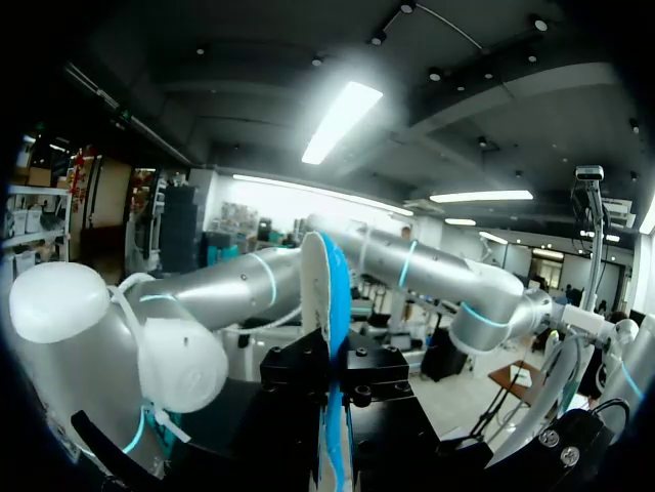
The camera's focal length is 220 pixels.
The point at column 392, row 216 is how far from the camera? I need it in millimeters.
5383 millimeters, roughly.
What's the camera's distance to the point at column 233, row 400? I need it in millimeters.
Depth: 530 millimeters.
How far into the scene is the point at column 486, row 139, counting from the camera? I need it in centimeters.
About 220.5 centimeters.
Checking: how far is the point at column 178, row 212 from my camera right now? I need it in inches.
The point at column 178, row 212 sits about 54.1 inches away.
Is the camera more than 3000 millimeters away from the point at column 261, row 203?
yes
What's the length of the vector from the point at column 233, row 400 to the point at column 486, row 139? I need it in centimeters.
Roughly 366.9 centimeters.
